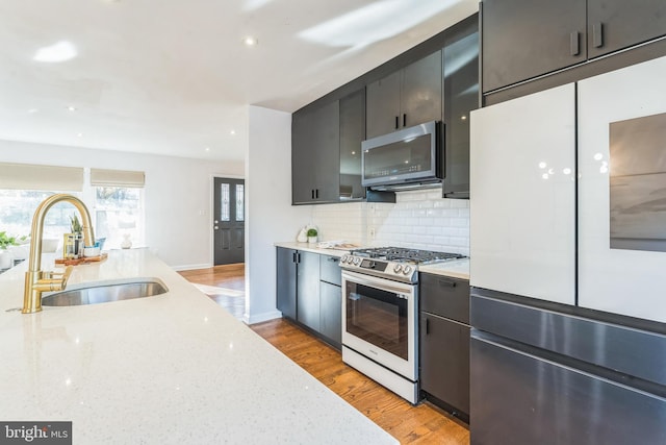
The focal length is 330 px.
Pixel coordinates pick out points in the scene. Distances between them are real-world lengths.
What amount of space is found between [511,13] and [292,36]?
136 centimetres

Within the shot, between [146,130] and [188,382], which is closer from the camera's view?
[188,382]

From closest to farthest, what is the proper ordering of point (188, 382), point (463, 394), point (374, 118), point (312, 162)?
point (188, 382) → point (463, 394) → point (374, 118) → point (312, 162)

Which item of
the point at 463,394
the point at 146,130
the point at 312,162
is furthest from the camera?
the point at 146,130

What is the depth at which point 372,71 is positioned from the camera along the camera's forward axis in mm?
2836

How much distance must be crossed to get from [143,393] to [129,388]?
38mm

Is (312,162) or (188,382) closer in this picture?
(188,382)

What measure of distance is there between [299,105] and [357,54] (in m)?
1.33

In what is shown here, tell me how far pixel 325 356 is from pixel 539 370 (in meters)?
1.82

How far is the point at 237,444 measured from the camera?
0.46 metres

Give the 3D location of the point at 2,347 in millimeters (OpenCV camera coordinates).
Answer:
(-795, 300, 791)

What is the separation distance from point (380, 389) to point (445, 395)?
51 centimetres

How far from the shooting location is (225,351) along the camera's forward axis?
0.77 m

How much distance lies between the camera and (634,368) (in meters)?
1.16

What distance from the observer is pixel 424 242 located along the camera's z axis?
280 cm

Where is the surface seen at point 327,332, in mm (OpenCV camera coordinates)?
(-53, 1021, 3041)

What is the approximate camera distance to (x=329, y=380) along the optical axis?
243 cm

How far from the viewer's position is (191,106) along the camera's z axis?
12.2 feet

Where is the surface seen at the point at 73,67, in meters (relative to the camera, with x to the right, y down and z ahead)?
(-2.14, -1.28, 2.71)

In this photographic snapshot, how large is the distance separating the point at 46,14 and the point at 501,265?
115 inches

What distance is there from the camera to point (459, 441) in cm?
179

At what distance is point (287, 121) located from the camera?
4008 mm

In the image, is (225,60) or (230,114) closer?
(225,60)
